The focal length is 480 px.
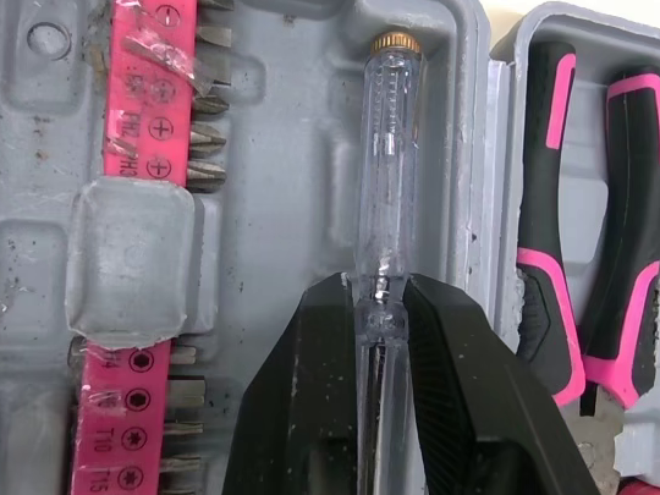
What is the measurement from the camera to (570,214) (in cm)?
14.0

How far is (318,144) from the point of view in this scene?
0.378ft

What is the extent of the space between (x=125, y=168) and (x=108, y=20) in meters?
0.03

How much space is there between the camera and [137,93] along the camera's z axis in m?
0.10

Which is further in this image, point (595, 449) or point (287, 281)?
point (595, 449)

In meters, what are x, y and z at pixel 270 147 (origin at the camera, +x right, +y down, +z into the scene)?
(-0.014, -0.023, 0.112)

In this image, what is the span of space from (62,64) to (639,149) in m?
0.15

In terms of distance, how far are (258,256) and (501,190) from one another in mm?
64

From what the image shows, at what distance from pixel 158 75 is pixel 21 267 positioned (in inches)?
1.92

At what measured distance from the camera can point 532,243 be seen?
4.98 inches

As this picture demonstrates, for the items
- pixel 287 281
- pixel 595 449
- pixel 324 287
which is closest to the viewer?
pixel 324 287

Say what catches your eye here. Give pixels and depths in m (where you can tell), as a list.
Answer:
- pink bit strips (150, 64): 0.099 m
- clear screwdriver (389, 172)

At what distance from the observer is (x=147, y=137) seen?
0.325 feet

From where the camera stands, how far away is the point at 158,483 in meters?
0.10

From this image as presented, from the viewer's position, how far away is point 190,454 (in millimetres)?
105

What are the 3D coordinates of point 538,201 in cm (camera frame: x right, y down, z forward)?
(5.6, -1.2, 12.7)

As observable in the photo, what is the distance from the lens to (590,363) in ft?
0.45

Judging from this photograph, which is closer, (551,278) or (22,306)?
(22,306)
